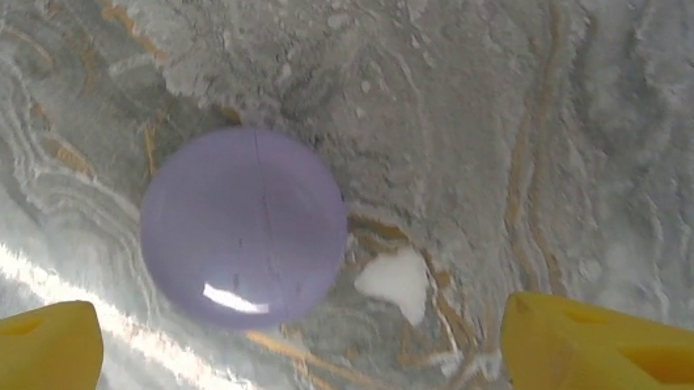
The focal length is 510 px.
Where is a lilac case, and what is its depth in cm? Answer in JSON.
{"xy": [244, 225], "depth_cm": 11.5}
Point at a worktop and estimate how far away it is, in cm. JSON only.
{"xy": [398, 9], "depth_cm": 13.2}
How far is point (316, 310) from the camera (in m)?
0.14
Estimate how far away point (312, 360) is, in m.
0.14
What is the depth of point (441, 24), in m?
0.13
